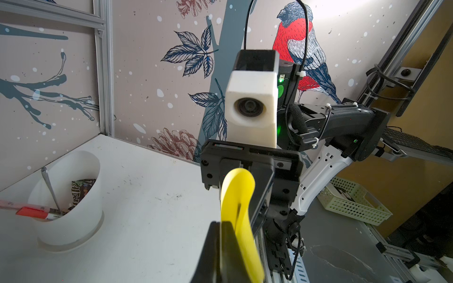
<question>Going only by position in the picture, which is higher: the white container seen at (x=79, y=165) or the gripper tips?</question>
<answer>In the picture, the white container seen at (x=79, y=165) appears higher than the gripper tips.</answer>
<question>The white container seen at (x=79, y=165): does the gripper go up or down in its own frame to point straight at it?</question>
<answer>Move the gripper down.</answer>
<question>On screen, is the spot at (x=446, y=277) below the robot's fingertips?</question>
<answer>Yes.</answer>
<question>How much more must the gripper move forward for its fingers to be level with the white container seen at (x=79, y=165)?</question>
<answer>Looks like 24.2 centimeters.</answer>
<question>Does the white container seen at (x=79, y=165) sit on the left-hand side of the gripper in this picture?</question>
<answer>yes</answer>
